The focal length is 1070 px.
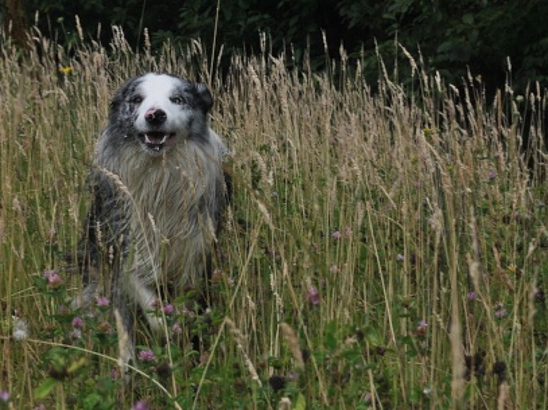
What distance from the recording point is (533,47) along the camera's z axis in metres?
7.57

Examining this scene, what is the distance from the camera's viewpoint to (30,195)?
454 cm

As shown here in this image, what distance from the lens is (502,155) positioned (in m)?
4.69

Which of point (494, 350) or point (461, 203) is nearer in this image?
point (494, 350)

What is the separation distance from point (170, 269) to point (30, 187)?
90 cm

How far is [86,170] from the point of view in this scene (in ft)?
15.6

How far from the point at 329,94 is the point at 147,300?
214 cm

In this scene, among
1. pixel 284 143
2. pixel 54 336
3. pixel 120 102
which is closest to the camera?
pixel 54 336

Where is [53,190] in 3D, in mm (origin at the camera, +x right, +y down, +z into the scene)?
(-938, -63, 4560)

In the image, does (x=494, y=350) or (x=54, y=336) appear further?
(x=54, y=336)

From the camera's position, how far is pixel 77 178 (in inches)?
183

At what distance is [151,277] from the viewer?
406 centimetres

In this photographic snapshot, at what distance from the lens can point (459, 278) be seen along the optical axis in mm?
3429

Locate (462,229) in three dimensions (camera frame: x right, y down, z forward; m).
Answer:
(0.67, 0.09, 3.82)

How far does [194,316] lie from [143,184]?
1.30 meters

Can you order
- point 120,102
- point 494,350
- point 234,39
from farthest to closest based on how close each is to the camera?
1. point 234,39
2. point 120,102
3. point 494,350

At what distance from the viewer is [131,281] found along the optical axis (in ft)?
12.8

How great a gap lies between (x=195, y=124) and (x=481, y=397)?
72.2 inches

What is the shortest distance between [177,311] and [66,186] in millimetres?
1641

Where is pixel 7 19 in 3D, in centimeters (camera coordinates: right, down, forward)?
(-280, -195, 1128)

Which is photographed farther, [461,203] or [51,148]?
[51,148]

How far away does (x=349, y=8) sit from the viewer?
9024 mm

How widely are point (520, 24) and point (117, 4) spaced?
464 centimetres
